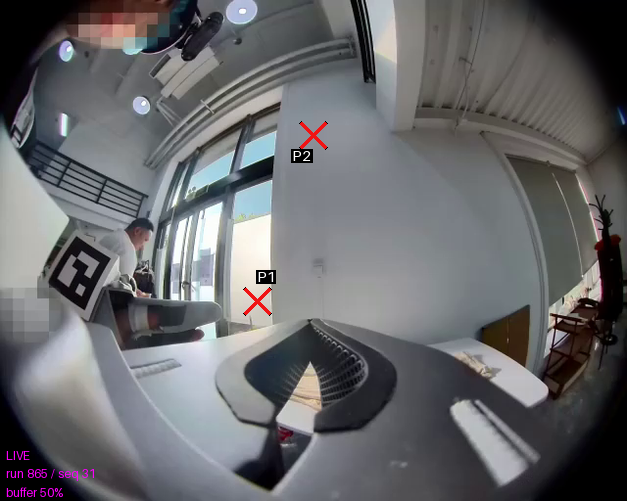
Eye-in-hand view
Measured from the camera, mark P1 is 1.38 m away.
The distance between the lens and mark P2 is 1.23 m.
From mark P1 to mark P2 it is 1.74 m.
